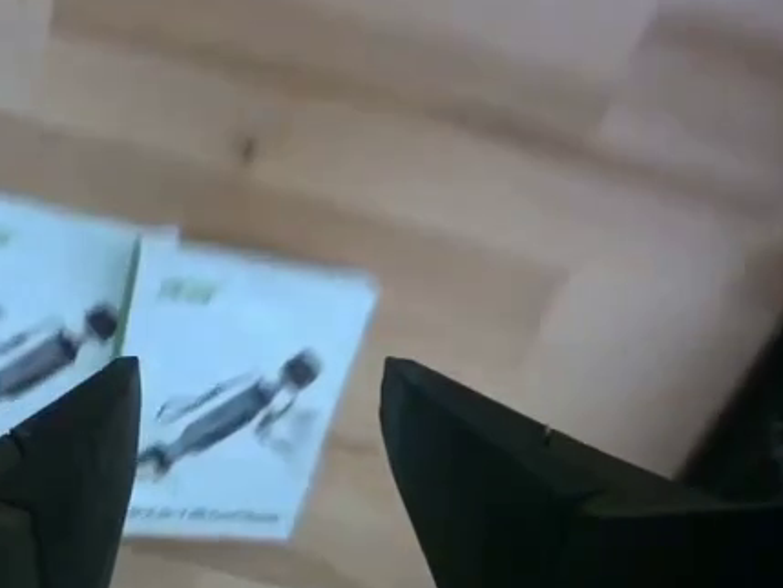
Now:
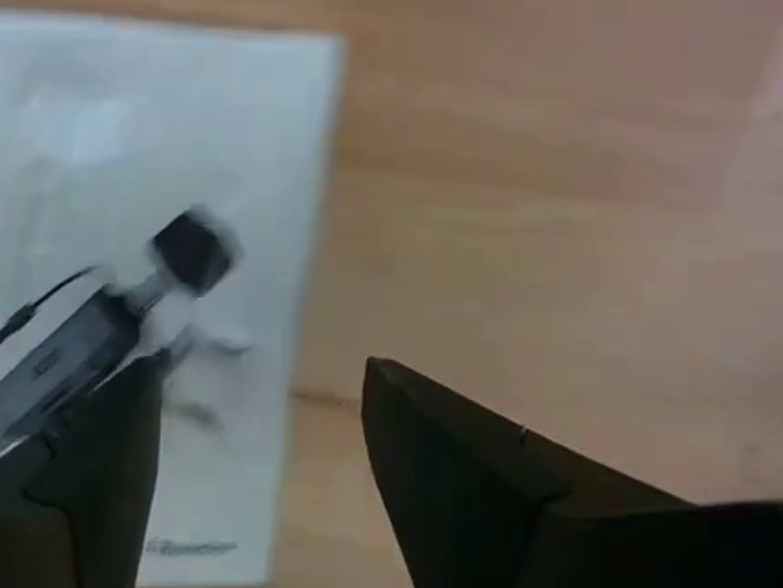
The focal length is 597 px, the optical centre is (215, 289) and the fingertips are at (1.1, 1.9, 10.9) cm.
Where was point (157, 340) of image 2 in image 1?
[273, 409]
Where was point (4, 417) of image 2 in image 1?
[185, 441]
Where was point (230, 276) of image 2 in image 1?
[315, 382]
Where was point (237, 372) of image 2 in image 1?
[305, 426]
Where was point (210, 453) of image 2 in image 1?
[281, 464]
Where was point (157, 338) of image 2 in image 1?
[273, 408]
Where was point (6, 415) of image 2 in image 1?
[187, 440]
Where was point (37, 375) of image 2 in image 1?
[210, 422]
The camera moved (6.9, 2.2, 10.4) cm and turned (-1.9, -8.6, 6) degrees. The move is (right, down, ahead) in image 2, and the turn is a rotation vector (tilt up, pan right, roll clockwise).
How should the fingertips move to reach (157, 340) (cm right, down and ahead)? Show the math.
In image 1: (273, 409)
Lens distortion: small
Corrected for the turn = (273, 409) rotated by (1.9, 8.6, -6) degrees = (376, 380)
Parallax in x = 376 - 157 = 219 px
Pixels from centre = 376 - 215 = 161 px
Depth = (focal length * move right - pixels from centre * move ahead) / parallax = (597 * 6.9 - 161 * 10.4) / 219 = (4119.3 - 1674.4) / 219 = 2444.9 / 219 = 11.2 cm
Right of the camera = (x - centre x) * depth / focal length = (157 - 215) * 11.2 / 597 = -1.1 cm
Down from the camera = (y - centre y) * depth / focal length = (340 - 289) * 11.2 / 597 = 1.0 cm
Offset = (right, down, depth) - fingertips = (-1.1, 1.0, 11.2) - (1.1, 1.9, 10.9) = (-2.2, -0.9, 0.3) cm
Between the fingers? maybe
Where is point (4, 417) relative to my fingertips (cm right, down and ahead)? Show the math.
In image 1: (185, 441)
Lens distortion: small
Corrected for the turn = (185, 441) rotated by (1.9, 8.6, -6) degrees = (290, 418)
Parallax in x = 290 - 4 = 286 px
Pixels from centre = 290 - 215 = 75 px
Depth = (focal length * move right - pixels from centre * move ahead) / parallax = (597 * 6.9 - 75 * 10.4) / 286 = (4119.3 - 780) / 286 = 3339.3 / 286 = 11.7 cm
Right of the camera = (x - centre x) * depth / focal length = (4 - 215) * 11.7 / 597 = -4.1 cm
Down from the camera = (y - centre y) * depth / focal length = (417 - 289) * 11.7 / 597 = 2.5 cm
Offset = (right, down, depth) - fingertips = (-4.1, 2.5, 11.7) - (1.1, 1.9, 10.9) = (-5.2, 0.6, 0.8) cm
Between the fingers? no
